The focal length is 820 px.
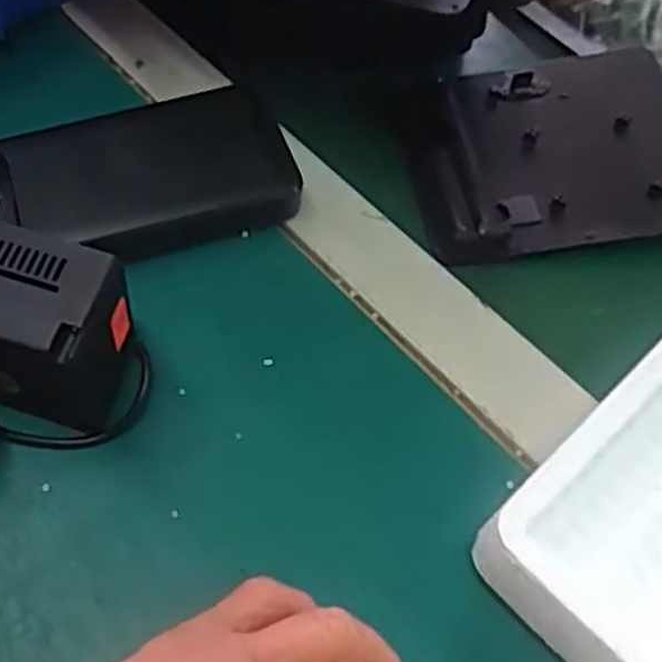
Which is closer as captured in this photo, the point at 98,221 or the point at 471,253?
the point at 98,221

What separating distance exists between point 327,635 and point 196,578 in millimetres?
66

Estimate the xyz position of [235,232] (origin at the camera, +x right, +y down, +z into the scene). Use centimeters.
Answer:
(-4.5, -4.6, 37.9)

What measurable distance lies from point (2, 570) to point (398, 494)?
15.3cm

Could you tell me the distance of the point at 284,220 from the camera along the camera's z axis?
38.4 centimetres

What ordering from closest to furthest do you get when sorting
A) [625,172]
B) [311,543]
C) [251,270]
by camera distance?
[311,543] → [251,270] → [625,172]

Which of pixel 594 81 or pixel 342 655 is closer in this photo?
pixel 342 655

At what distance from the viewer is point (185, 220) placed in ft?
1.188

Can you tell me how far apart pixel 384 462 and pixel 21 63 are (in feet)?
0.930

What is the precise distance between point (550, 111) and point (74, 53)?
0.828 feet

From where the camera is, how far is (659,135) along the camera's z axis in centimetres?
42.4

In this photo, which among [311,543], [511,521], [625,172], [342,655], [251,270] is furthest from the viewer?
[625,172]

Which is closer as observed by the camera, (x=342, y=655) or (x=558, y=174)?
(x=342, y=655)

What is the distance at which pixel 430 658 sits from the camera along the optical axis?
31.8cm

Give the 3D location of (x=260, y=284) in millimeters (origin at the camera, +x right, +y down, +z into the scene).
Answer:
(-33, -22, 374)

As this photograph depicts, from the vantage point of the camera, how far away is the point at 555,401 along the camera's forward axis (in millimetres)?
353

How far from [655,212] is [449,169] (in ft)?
0.297

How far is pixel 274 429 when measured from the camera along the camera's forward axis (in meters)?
0.341

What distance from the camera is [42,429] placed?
0.323 meters

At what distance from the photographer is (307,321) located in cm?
36.9

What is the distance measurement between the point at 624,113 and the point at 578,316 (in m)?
0.109

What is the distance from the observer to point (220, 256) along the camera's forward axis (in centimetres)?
37.8

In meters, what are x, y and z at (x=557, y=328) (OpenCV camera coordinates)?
(0.098, -0.003, 0.401)
